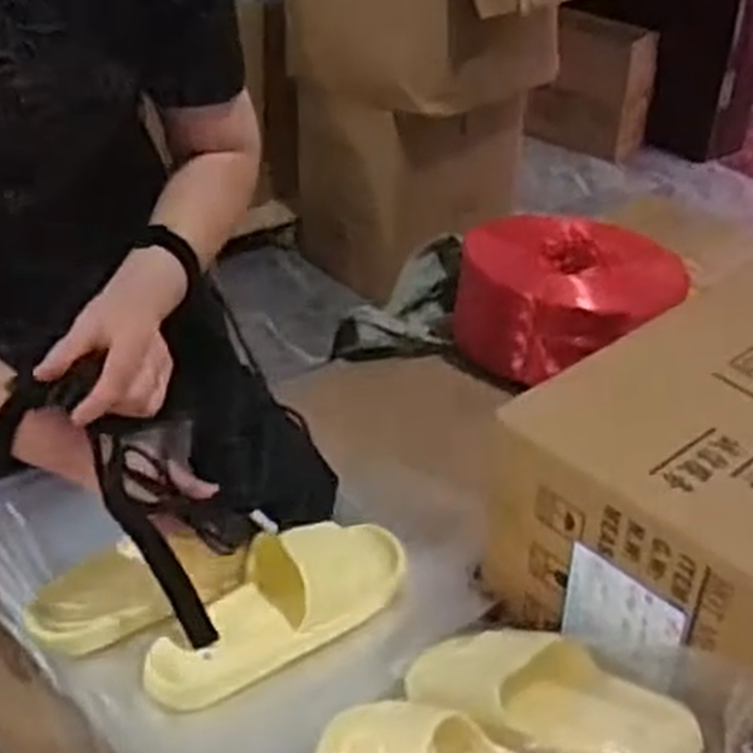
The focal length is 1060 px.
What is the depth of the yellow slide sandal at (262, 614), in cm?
90.8
